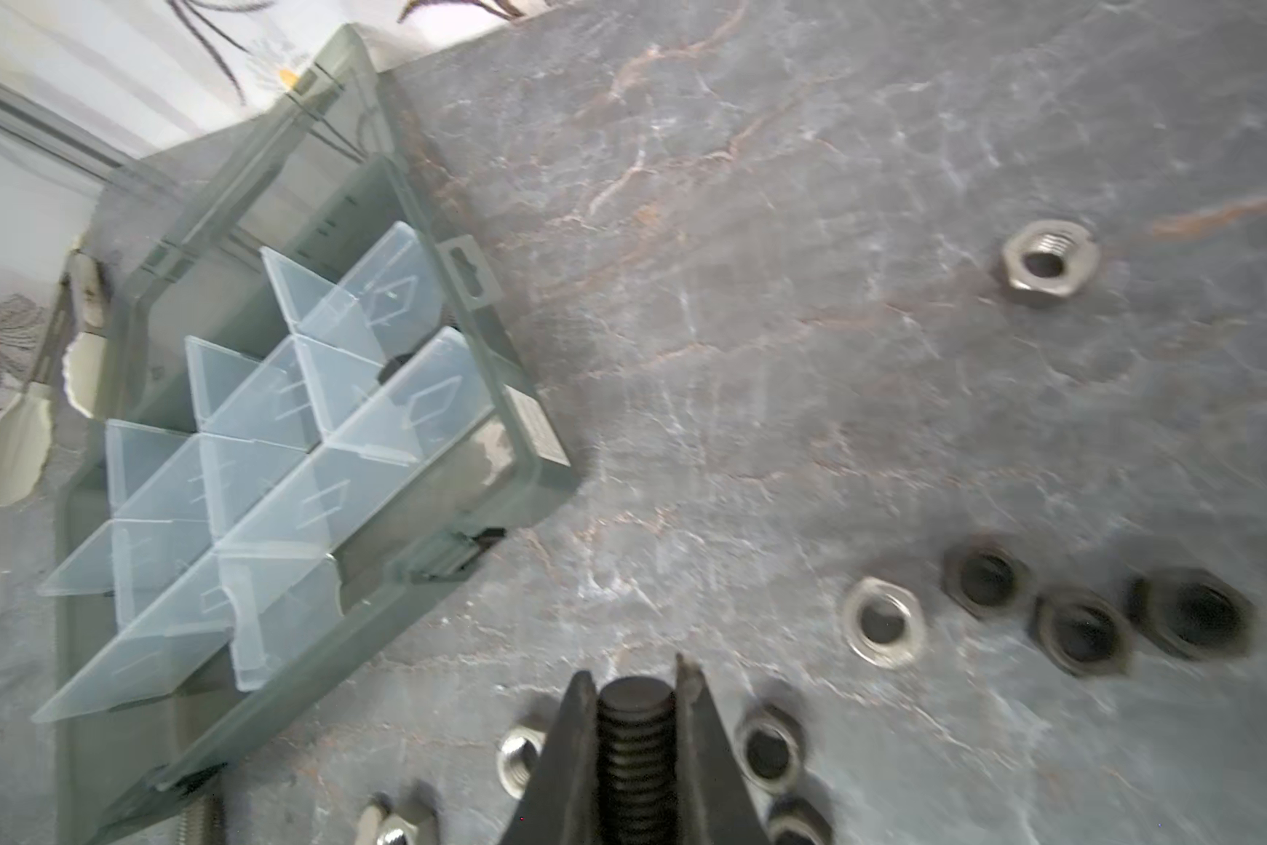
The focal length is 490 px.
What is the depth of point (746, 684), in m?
0.177
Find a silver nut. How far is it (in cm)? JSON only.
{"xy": [1051, 256], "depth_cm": 16.3}
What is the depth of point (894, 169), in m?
0.198
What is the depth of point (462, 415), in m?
0.237
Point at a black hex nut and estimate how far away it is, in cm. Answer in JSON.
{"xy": [1188, 611], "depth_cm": 13.1}
